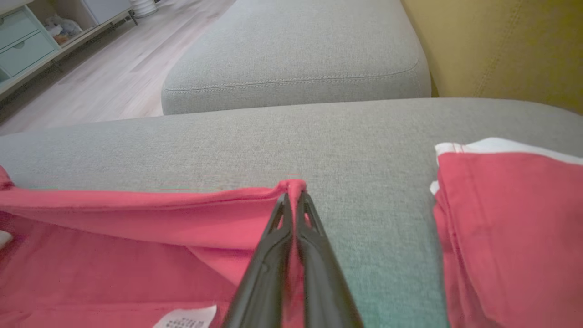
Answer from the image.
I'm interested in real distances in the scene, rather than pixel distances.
Input: Please compute the straight-line distance between point column 79, row 248 and point column 129, row 179.
Output: roughly 0.076 m
Input: Please compute the straight-line distance between point column 475, row 54 and point column 186, row 185.
Output: roughly 0.444 m
Input: Please compute the straight-line distance between point column 523, row 282 and point column 177, row 84.
Output: roughly 0.547 m
Input: Depth ordering question: point column 475, row 54 in front of point column 523, row 282 relative to the camera? Write 1 for yes and 0 for no.
Output: 0
Input: Okay, how far behind point column 79, row 248 does point column 129, row 179 sit?
Output: roughly 0.051 m
Input: Of point column 177, row 84 and point column 186, row 185, which is a longer way from the camera?
Output: point column 177, row 84
Input: Camera-to-point column 369, row 60 range?
Output: roughly 0.377 m
